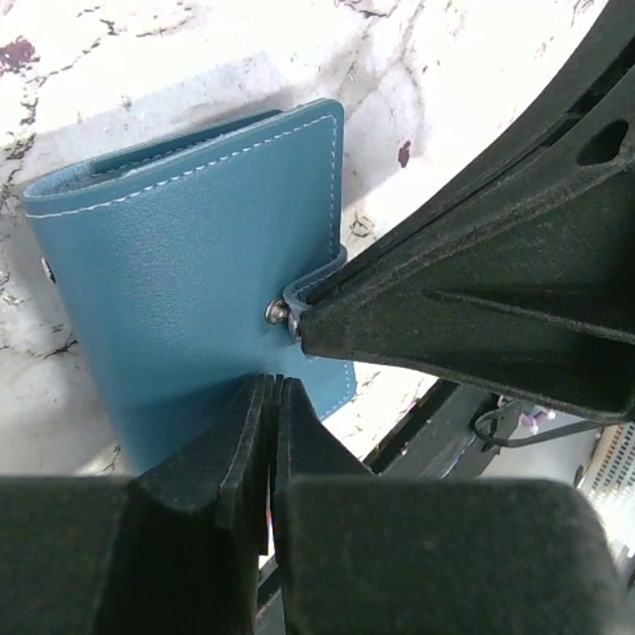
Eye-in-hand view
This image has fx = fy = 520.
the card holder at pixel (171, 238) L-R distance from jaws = left by 20 mm
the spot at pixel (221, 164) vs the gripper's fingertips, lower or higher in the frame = higher
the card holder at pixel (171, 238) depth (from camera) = 108 mm
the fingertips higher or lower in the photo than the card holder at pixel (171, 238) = lower
